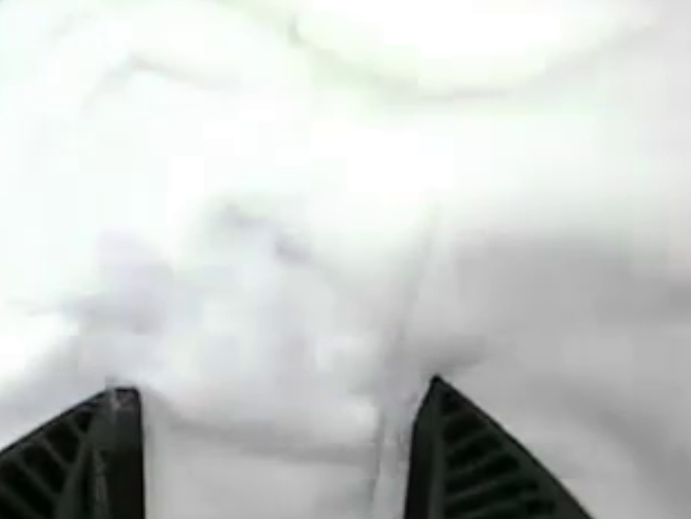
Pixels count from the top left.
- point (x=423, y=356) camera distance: 130 millimeters
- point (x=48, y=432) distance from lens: 116 millimeters
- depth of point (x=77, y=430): 119 millimeters
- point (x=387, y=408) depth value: 130 millimeters
